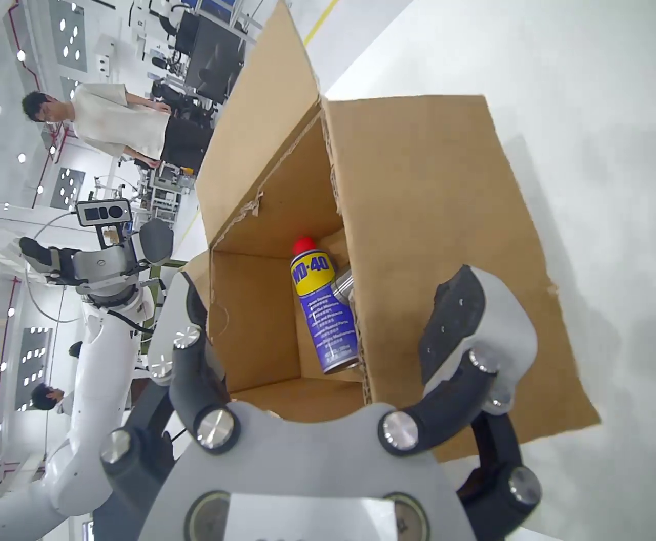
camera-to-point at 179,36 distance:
3.15 m
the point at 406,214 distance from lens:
0.15 m
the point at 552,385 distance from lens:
0.14 m
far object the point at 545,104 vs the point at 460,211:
The point at 545,104
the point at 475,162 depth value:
0.16 m
